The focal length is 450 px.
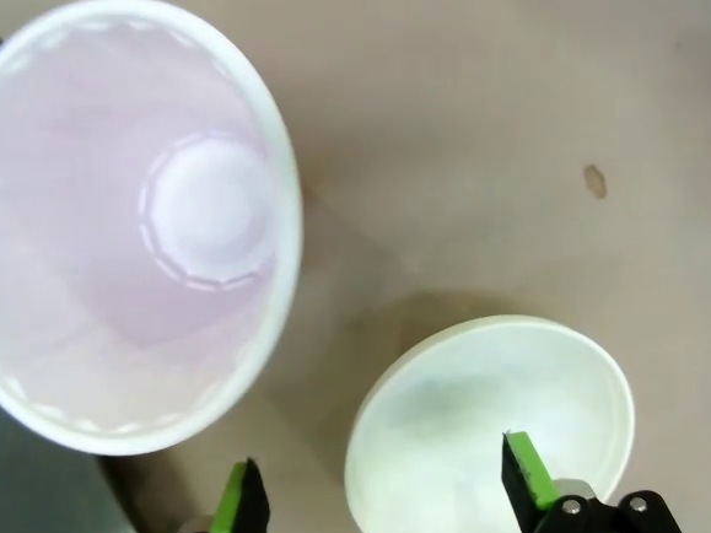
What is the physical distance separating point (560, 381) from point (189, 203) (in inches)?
6.53

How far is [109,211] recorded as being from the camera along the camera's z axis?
14.2cm

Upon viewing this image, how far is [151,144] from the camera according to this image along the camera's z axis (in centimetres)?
14.9

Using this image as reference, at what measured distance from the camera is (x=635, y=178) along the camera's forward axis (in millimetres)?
187

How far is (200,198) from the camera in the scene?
0.165 m

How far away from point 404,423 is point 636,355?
138 millimetres

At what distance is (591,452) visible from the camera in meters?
0.162

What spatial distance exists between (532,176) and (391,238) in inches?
2.70

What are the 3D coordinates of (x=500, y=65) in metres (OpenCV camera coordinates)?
(0.062, -0.086, 0.171)

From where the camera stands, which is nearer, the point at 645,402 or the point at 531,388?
the point at 531,388

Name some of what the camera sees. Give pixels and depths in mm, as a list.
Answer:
- red cup [130, 220]: 153 mm
- white bowl [493, 442]: 183 mm

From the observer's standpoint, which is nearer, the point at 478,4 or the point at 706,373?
the point at 478,4

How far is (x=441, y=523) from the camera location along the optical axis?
0.172 metres

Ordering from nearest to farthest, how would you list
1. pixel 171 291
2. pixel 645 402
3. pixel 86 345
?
1. pixel 86 345
2. pixel 171 291
3. pixel 645 402

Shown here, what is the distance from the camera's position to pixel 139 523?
0.622 ft

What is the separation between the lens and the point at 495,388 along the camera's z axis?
178 mm

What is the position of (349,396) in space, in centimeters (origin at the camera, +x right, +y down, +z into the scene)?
(-0.3, 5.7, 18.9)

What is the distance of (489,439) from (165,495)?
0.161 metres
